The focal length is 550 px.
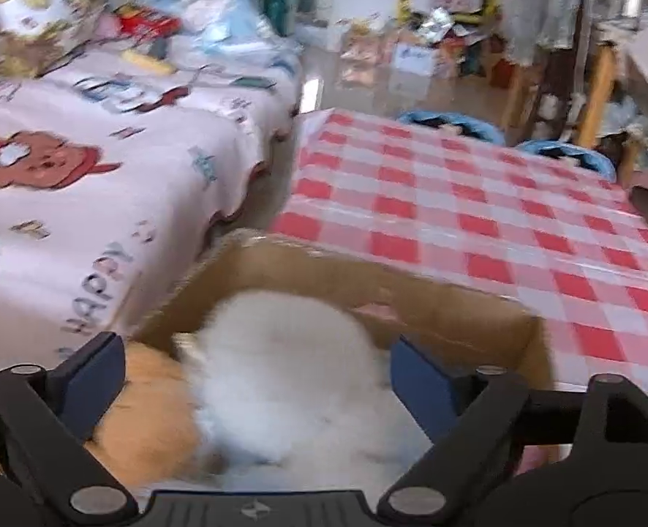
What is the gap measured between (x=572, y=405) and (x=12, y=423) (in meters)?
0.097

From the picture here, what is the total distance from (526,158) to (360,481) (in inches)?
35.84

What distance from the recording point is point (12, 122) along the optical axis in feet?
2.929

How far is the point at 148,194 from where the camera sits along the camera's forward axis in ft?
2.468

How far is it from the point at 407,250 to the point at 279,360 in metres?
0.390

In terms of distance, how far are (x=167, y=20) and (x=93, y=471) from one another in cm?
183.8

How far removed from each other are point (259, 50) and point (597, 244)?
1.290m

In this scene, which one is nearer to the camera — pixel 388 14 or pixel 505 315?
pixel 505 315

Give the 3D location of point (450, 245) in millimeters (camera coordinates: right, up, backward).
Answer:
(143, 19, -607)

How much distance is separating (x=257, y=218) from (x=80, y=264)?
64.5 centimetres

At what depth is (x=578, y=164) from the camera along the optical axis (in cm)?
106.4

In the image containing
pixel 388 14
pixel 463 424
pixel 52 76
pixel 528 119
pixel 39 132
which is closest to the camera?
pixel 463 424

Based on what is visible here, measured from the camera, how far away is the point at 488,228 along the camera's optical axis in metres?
0.662

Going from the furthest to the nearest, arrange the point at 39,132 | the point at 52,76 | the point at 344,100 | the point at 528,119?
1. the point at 344,100
2. the point at 528,119
3. the point at 52,76
4. the point at 39,132

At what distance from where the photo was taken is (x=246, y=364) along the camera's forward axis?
205 mm

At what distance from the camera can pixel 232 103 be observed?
1202 mm

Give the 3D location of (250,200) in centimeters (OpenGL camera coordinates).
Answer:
(-16.6, 14.1, -122.0)

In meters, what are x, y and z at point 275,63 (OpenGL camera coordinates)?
(-0.144, 0.615, -1.595)

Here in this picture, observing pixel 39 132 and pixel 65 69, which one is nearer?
pixel 39 132

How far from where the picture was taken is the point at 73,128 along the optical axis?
37.64 inches

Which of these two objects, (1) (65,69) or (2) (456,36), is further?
(2) (456,36)

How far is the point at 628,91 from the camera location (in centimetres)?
193.4

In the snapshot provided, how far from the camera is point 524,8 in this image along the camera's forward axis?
7.875ft
